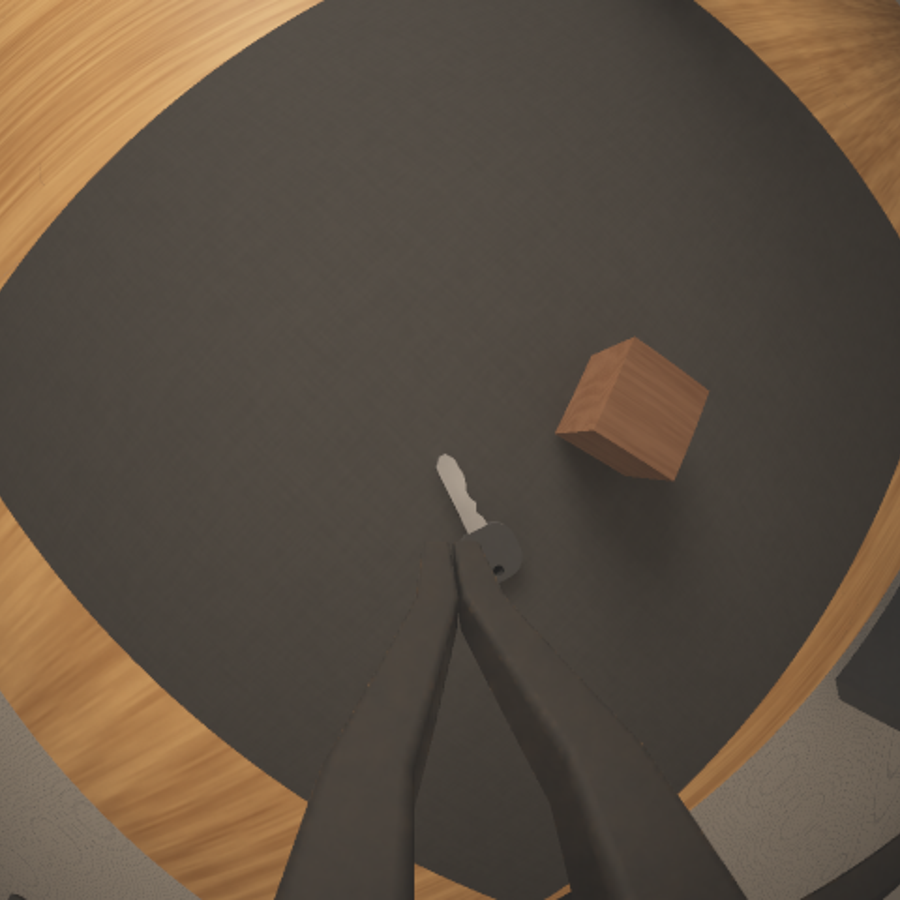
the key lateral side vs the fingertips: right
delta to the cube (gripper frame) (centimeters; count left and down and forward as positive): -5.8, -3.7, 2.1
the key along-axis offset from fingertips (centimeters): 3.8
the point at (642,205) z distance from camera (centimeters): 16.9
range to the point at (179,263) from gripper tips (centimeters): 14.6
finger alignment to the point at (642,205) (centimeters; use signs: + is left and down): -8.9, -11.9
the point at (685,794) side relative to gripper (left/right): right
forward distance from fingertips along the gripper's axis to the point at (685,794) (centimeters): 1.3
